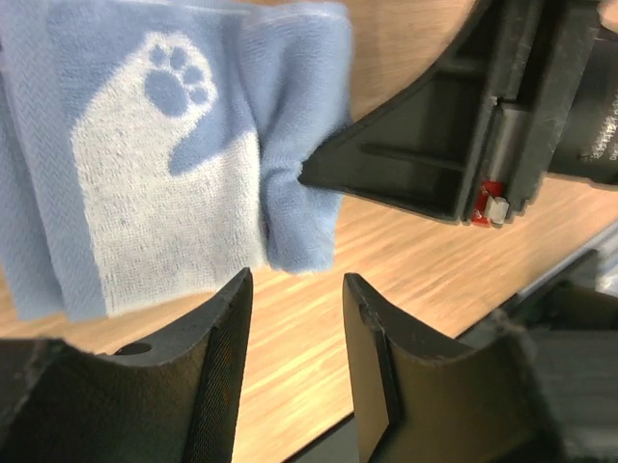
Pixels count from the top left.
**Would you say the blue towel at <174, 145> is left or right of the gripper?**
Left, as far as I can tell.

**I want to know how far the blue towel at <174, 145> is from the camera. I need it in mm.**
It's about 173 millimeters away.

